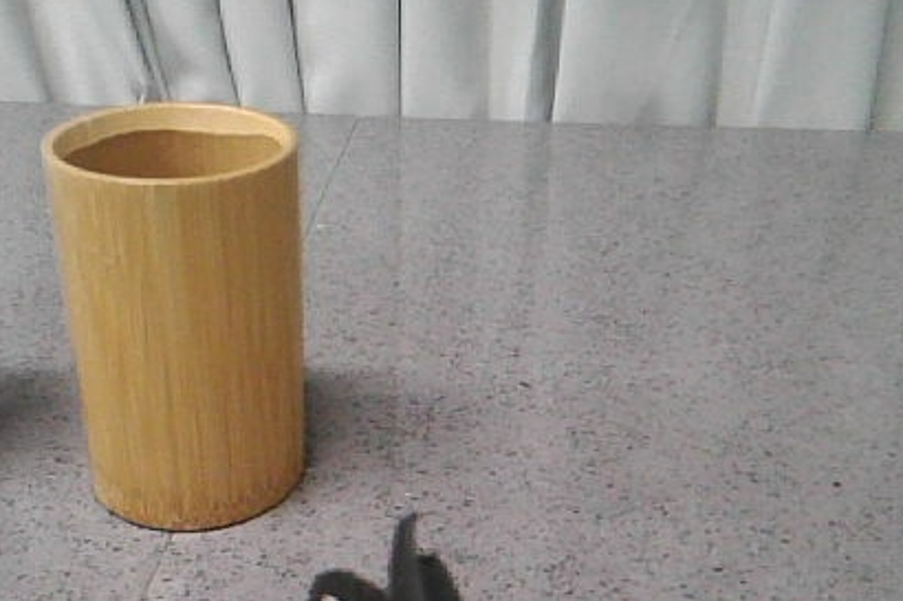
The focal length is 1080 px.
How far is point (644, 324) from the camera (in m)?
0.513
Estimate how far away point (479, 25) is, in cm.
76.0
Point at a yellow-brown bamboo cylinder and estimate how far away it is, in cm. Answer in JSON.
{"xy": [177, 208], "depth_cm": 32.2}
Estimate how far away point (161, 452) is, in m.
0.364
